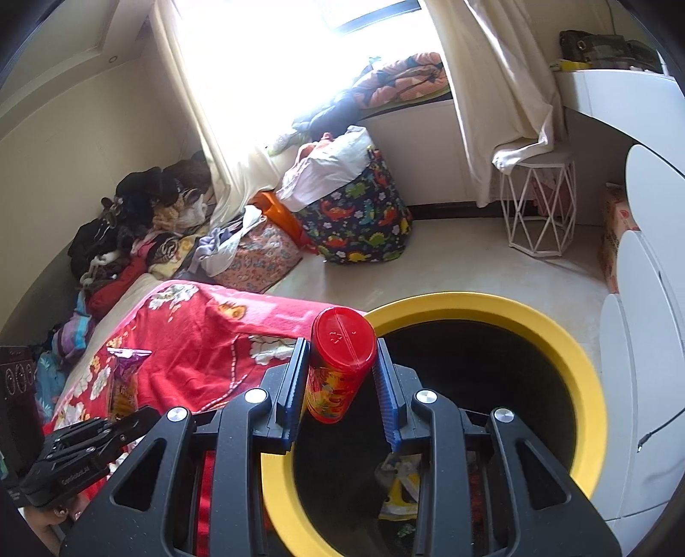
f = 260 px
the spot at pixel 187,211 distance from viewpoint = 1.550 m
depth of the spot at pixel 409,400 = 0.081 m
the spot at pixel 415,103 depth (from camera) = 1.015 m
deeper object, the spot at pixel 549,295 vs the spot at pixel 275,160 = the spot at pixel 275,160
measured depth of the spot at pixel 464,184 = 1.179 m
